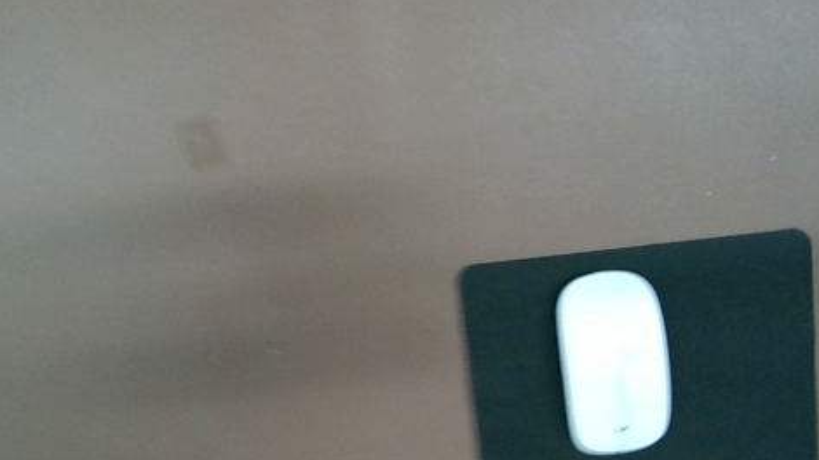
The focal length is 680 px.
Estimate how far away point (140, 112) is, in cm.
40.0
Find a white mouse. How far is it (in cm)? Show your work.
Position in the image: (615, 363)
Edge pixels: (604, 272), (625, 452)
Size in pixels = √((625 − 604)² + (452 − 272)²) = 181 px
Actual size ≈ 11.5 cm
Depth = focal length × actual size ÷ size in pixels = 680 × 11.5 ÷ 181 = 43.2 cm
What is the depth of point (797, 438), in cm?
41.2
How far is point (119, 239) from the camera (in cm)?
41.5
